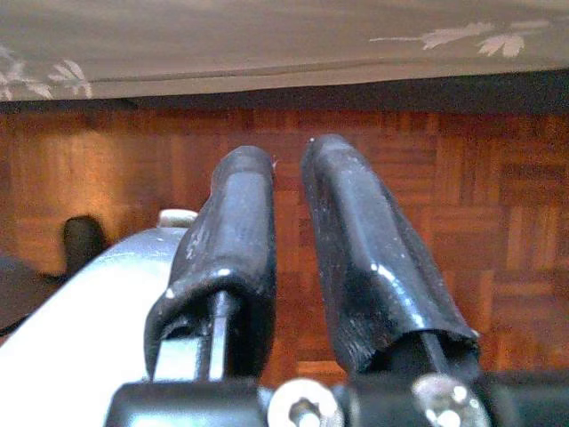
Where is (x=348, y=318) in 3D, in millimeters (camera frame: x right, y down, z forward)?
(12, 20, 66)

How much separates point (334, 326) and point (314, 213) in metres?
0.024

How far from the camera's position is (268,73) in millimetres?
390

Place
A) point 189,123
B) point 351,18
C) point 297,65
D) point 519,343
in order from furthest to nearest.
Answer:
point 519,343, point 189,123, point 297,65, point 351,18

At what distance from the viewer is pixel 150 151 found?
654 millimetres

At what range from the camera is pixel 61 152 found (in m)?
0.643

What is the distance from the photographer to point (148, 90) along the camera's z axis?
0.430m

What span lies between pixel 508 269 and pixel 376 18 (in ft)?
2.249

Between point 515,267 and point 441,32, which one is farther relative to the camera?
point 515,267

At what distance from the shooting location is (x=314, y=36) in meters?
0.324

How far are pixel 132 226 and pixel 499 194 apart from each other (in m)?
0.753

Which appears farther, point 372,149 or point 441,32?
point 372,149

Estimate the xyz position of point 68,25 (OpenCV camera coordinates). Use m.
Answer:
(-0.188, -0.162, 0.306)

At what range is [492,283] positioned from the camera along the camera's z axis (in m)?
0.768

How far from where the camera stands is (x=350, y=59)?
371mm

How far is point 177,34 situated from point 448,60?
0.285 meters

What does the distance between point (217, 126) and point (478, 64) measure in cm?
43.2

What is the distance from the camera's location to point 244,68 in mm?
378

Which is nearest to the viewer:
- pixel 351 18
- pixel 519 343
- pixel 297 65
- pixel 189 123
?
pixel 351 18

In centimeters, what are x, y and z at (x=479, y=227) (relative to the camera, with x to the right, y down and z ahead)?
(41.8, 3.7, 74.8)

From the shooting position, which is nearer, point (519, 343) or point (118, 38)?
point (118, 38)

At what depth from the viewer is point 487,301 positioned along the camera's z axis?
2.534ft

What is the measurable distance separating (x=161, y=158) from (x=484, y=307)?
0.749m
